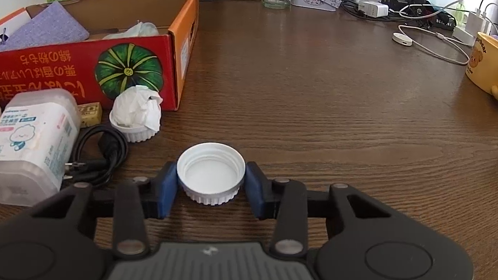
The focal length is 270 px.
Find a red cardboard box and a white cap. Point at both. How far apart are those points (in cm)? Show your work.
Red cardboard box: pixel (66, 68), depth ≈ 20.9 cm
White cap: pixel (211, 173), depth ≈ 14.8 cm
Offset in the image plane ≈ 14.4 cm
Depth offset = 20.9 - 14.8 = 6.1 cm
Total distance = √(offset in the image plane² + depth offset²) = √(14.4² + 6.1²) = 15.6 cm
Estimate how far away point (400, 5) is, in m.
0.547
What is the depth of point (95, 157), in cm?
19.1
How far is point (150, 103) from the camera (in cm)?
20.3
